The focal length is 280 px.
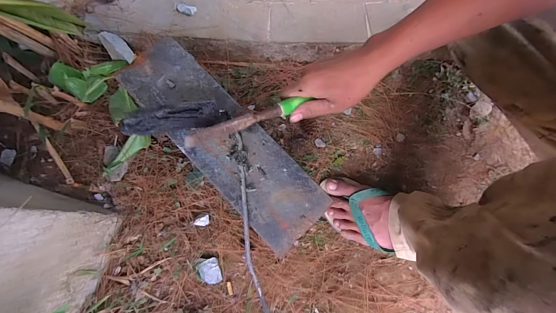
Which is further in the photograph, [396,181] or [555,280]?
[396,181]

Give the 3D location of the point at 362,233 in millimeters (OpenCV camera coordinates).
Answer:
(154, 140, 508)

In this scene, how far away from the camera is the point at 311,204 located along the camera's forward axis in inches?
14.17

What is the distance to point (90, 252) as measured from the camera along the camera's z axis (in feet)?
1.510

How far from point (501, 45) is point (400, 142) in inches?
9.29

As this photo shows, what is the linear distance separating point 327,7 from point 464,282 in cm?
56.7

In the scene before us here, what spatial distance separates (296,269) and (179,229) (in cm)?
23.3

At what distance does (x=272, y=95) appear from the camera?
60.0 cm

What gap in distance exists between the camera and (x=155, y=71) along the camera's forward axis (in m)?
0.397

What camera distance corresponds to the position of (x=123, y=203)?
1.740ft

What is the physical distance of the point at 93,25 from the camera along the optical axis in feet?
1.877

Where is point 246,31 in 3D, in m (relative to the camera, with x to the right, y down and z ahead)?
(-0.064, -0.254, 0.566)

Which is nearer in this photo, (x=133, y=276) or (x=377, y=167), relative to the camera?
(x=133, y=276)

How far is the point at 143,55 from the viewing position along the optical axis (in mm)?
402

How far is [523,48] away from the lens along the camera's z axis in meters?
0.392

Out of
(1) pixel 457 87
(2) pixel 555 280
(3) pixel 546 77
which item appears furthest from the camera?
(1) pixel 457 87

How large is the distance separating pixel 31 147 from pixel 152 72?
339 millimetres

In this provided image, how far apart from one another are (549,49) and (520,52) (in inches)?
1.16

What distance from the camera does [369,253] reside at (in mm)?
533

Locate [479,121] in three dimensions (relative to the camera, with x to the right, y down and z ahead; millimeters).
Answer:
(442, -77, 614)

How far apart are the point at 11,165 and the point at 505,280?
2.421 feet

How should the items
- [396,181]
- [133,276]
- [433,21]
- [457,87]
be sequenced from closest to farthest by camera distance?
[433,21] → [133,276] → [396,181] → [457,87]

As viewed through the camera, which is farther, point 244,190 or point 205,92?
point 205,92
